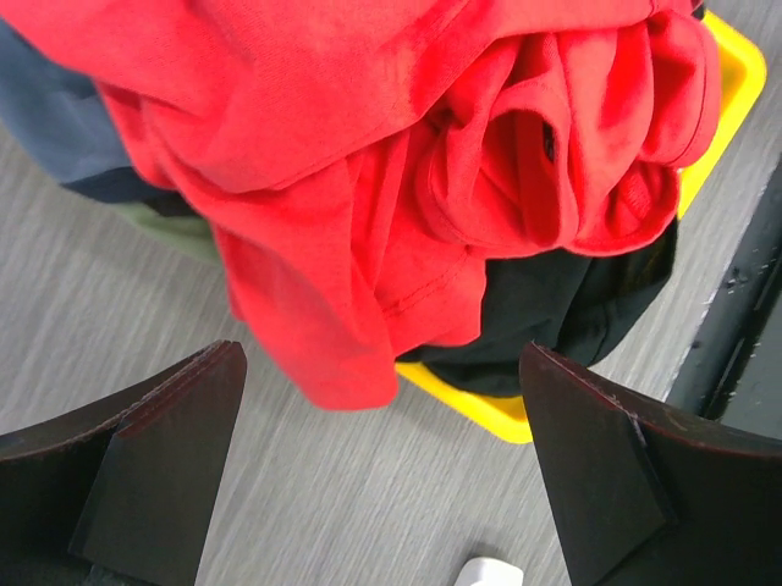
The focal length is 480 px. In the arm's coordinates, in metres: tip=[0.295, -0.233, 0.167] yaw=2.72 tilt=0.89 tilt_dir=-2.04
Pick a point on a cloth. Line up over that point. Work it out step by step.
Cloth: at (571, 304)
Where the gripper would land: (378, 347)
Offset right in the picture ≈ 0.095 m
Offset up in the picture ≈ 0.014 m
Picture right, in the arm's axes = (cos(yaw), sin(yaw)) = (cos(2.72), sin(2.72)) = (-0.912, 0.409)
Picture up, in the arm's axes = (-sin(yaw), cos(yaw)) = (-0.409, -0.912)
Move = offset right * picture right + offset up * picture up = 0.095 * (-0.912, 0.409) + 0.014 * (-0.409, -0.912) = (-0.092, 0.026) m
New position = tip + move = (0.295, -0.233) + (-0.092, 0.026) = (0.203, -0.207) m
Distance to move = sqrt((-0.092)^2 + 0.026^2) = 0.096 m
Lined up before moving (within 0.02 m)? 0.096 >= 0.02, so no
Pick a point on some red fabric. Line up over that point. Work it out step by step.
Red fabric: at (357, 145)
Where the gripper would land: (378, 347)
Offset right in the picture ≈ -0.008 m
Offset up in the picture ≈ 0.061 m
Picture right, in the arm's axes = (cos(yaw), sin(yaw)) = (cos(2.72), sin(2.72)) = (-0.912, 0.409)
Picture up, in the arm's axes = (-sin(yaw), cos(yaw)) = (-0.409, -0.912)
Move = offset right * picture right + offset up * picture up = -0.008 * (-0.912, 0.409) + 0.061 * (-0.409, -0.912) = (-0.018, -0.059) m
New position = tip + move = (0.295, -0.233) + (-0.018, -0.059) = (0.277, -0.292) m
Distance to move = sqrt((-0.018)^2 + (-0.059)^2) = 0.062 m
Lined up before moving (within 0.02 m)? 0.062 >= 0.02, so no
